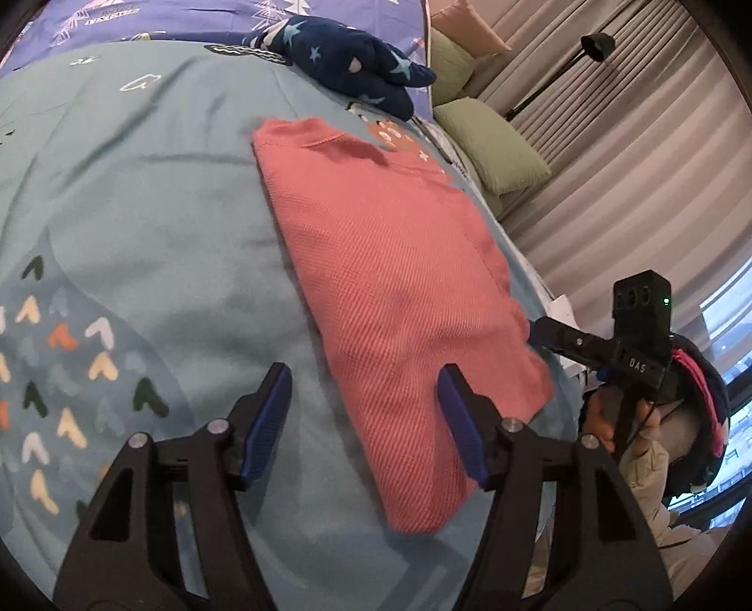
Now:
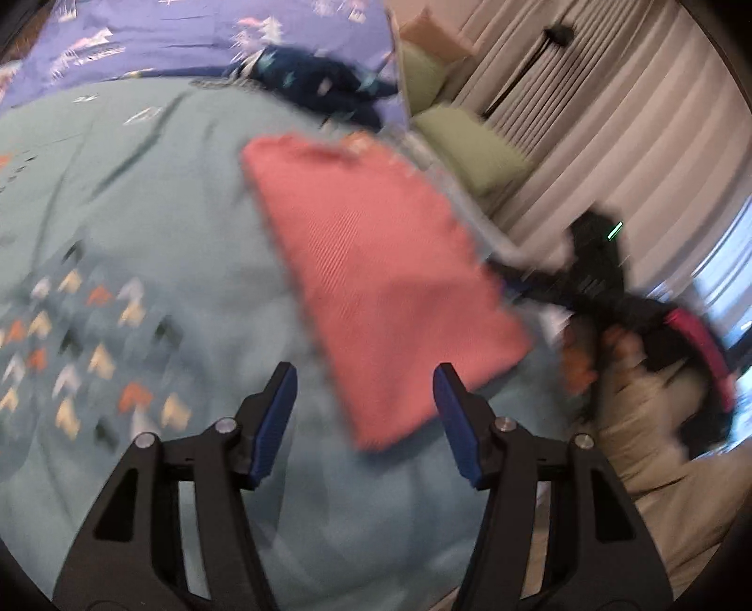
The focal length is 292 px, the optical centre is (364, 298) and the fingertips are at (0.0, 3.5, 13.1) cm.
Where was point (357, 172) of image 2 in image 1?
[386, 170]
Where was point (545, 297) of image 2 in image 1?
[581, 359]
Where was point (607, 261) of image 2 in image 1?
[655, 330]
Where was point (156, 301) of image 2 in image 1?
[131, 337]
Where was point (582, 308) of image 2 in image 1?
[614, 379]
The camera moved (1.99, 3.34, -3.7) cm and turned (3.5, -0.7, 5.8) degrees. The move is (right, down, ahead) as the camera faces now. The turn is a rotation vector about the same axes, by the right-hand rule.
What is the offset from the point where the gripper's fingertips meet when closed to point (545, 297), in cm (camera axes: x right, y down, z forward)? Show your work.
Same point in image 1: (581, 359)
Lens distortion: too large to triangulate
Depth by eye: about 20.9 cm
Right of the camera: about 15.2 cm
Down from the camera: about -0.1 cm
From the fingertips = (right, down, depth) - fingertips = (15.2, -0.1, 20.9) - (0.0, 3.5, 13.1) = (15.2, -3.6, 7.8) cm
Between the fingers? no
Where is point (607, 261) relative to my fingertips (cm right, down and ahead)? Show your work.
Same point in image 1: (655, 330)
Lens distortion: too large to triangulate
Depth by eye: about 18.5 cm
Right of the camera: about 21.1 cm
Down from the camera: about -3.3 cm
From the fingertips = (right, down, depth) - fingertips = (21.1, -3.3, 18.5) - (0.0, 3.5, 13.1) = (21.1, -6.8, 5.4) cm
Between the fingers? no
